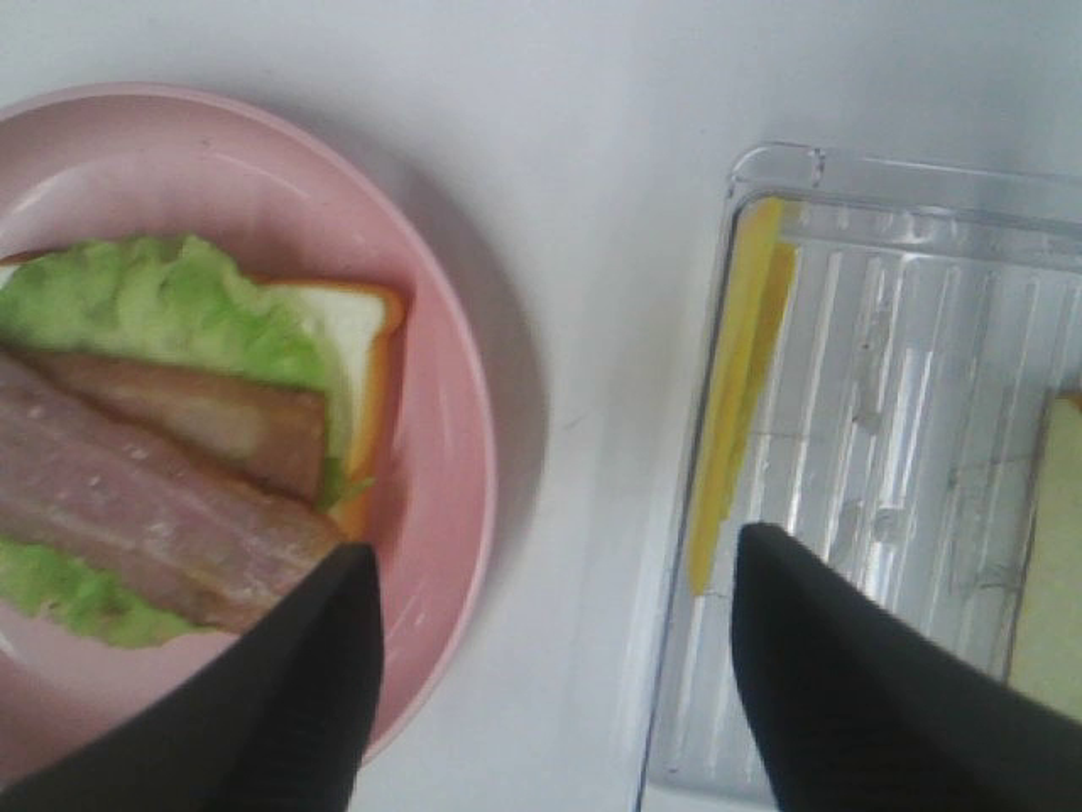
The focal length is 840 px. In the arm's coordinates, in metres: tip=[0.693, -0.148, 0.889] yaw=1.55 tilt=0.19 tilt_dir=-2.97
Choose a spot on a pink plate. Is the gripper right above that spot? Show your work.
Pink plate: pixel (103, 159)
Spot straight below the gripper: (562, 416)
Gap right in the image: about -0.140 m
Gap up in the image: about 0.075 m
Image right, in the arm's axes = (cos(yaw), sin(yaw)) = (cos(1.55), sin(1.55)) = (0.021, 1.000)
Image up, in the arm's axes = (-sin(yaw), cos(yaw)) = (-1.000, 0.021)
Move = gap right * image right + gap up * image up = -0.140 * (0.021, 1.000) + 0.075 * (-1.000, 0.021) = (-0.078, -0.138) m
Goal = tip + move = (0.693, -0.148) + (-0.078, -0.138) = (0.615, -0.286) m
Length of the move = sqrt((-0.078)^2 + (-0.138)^2) = 0.159 m
Lined up (within 0.02 m)? 0.159 >= 0.02, so no
